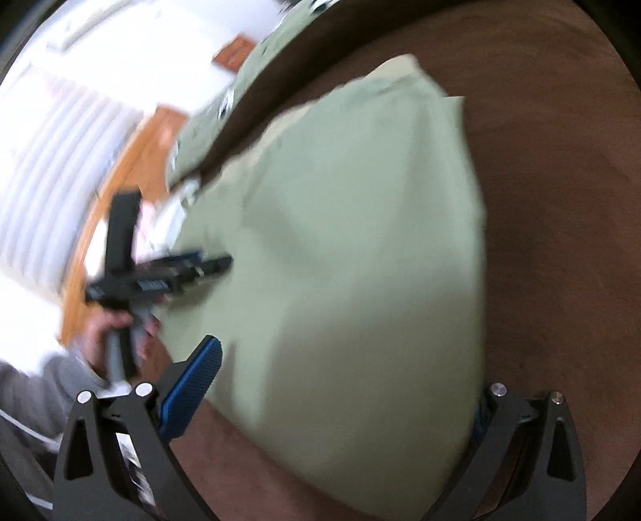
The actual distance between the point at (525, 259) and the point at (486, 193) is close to 39 millimetres.
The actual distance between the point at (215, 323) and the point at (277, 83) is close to 461 millimetres.
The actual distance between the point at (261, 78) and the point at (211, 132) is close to 278 millimetres.
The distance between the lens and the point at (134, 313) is 205 millimetres.
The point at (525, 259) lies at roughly 74 millimetres from the camera.
